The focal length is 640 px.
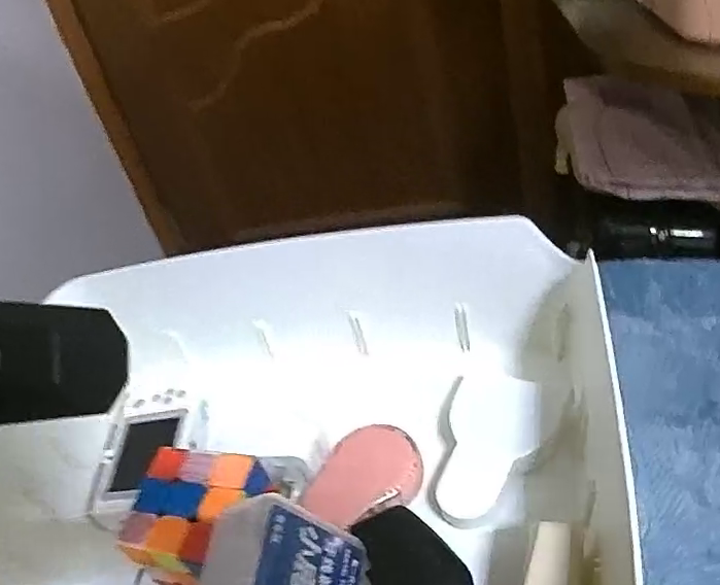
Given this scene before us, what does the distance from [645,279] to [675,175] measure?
539 mm

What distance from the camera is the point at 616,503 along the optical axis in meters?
0.183

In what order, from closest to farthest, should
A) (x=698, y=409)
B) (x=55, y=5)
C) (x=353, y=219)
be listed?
1. (x=698, y=409)
2. (x=55, y=5)
3. (x=353, y=219)

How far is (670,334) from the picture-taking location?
326 mm

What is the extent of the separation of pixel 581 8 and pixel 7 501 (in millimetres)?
849

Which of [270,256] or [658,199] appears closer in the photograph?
[270,256]

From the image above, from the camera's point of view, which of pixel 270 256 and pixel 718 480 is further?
pixel 270 256

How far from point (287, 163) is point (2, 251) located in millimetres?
594

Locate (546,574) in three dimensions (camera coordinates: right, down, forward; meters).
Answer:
(0.065, 0.095, 0.197)

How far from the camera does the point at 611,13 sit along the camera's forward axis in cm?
74.5

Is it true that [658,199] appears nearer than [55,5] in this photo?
Yes

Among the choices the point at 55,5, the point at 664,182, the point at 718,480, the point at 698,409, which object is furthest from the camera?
the point at 55,5

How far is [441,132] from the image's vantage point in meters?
1.219

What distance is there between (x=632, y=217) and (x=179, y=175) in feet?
3.025

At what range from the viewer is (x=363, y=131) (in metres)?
1.241

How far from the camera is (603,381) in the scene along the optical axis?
222 mm

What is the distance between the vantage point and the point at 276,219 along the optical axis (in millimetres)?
1398

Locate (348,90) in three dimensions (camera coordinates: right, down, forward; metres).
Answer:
(-0.023, -0.396, 1.189)

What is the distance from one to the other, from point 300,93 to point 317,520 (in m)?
1.097

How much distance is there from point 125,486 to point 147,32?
108.6 cm

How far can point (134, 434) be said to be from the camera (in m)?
0.324

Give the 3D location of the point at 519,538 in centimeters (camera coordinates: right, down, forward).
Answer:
(6.9, 10.3, 25.2)

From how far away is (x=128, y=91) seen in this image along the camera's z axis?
1.219 metres
